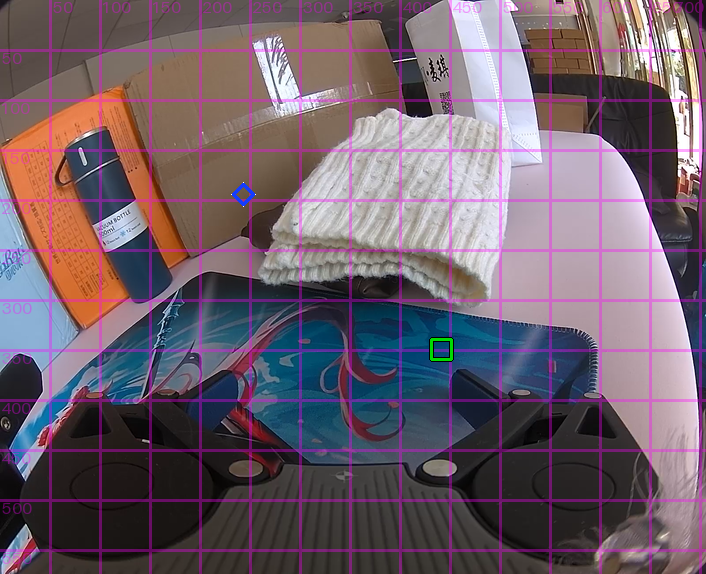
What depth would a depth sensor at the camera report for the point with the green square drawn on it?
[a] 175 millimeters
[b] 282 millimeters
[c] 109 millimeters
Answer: a
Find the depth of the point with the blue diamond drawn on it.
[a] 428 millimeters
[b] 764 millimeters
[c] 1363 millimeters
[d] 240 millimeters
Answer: a
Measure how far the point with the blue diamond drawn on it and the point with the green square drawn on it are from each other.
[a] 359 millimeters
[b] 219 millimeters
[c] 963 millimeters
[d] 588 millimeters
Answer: a
